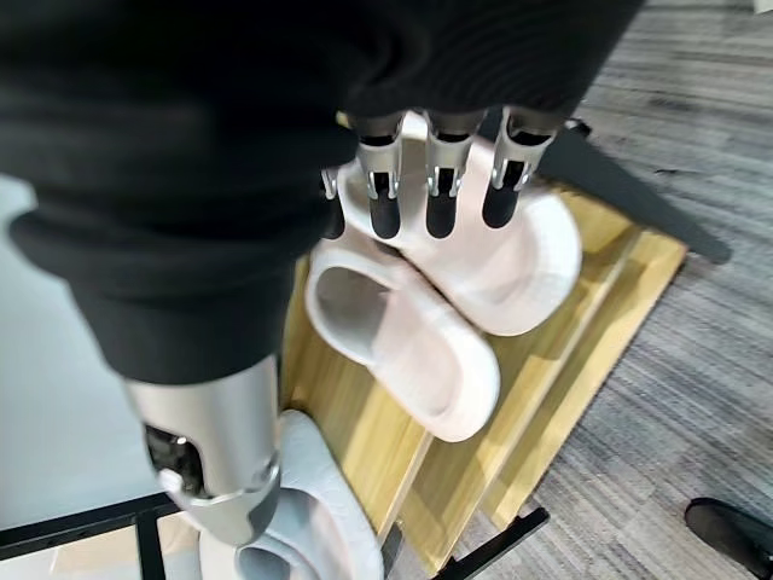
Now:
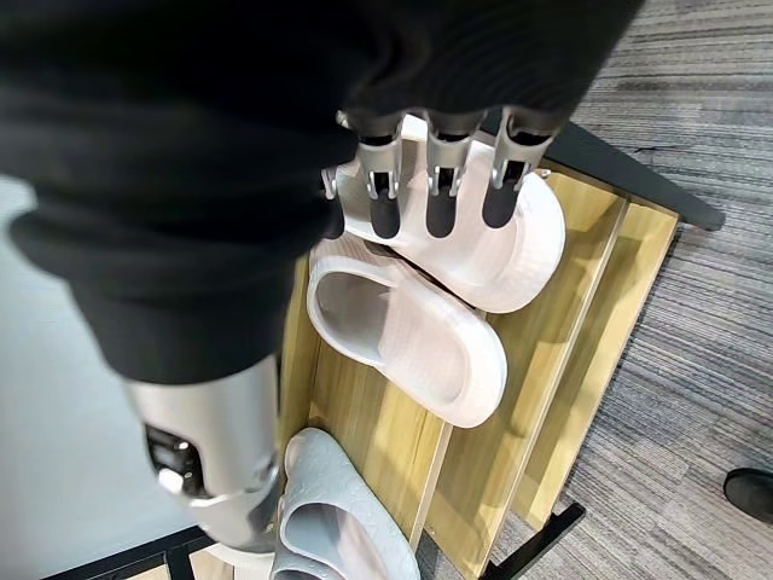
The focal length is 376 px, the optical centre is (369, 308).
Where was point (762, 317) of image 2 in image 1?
[750, 356]
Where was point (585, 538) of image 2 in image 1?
[545, 541]
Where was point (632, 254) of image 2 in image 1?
[635, 277]
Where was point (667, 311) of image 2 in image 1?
[659, 336]
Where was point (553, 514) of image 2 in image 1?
[518, 516]
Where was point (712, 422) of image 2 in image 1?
[684, 450]
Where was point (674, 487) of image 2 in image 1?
[638, 506]
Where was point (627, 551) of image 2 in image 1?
[584, 559]
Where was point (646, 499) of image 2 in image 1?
[609, 514]
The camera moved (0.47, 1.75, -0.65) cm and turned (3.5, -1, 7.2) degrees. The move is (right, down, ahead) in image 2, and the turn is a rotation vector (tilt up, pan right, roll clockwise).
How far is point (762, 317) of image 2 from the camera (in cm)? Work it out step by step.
Same point in image 1: (750, 356)
Lens distortion: small
Without the rotation = (750, 356) rotated by (-3.5, 1, -7.2) degrees = (770, 331)
Disparity in y = 331 − 317 = 14 px
Pixels from centre = 331 − 308 = 23 px
Depth = (focal length × move down − pixels from centre × move ahead) / disparity = (376 × 1.75 − 23 × (-0.65)) / 14 = (658 − (-14.95)) / 14 = 672.95 / 14 = 48.1 cm
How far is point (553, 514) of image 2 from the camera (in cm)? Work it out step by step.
Same point in image 1: (518, 516)
Lens distortion: small
Without the rotation = (518, 516) rotated by (-3.5, 1, -7.2) degrees = (559, 527)
Disparity in y = 527 − 514 = 13 px
Pixels from centre = 527 − 308 = 219 px
Depth = (focal length × move down − pixels from centre × move ahead) / disparity = (376 × 1.75 − 219 × (-0.65)) / 13 = (658 − (-142.35)) / 13 = 800.35 / 13 = 61.6 cm
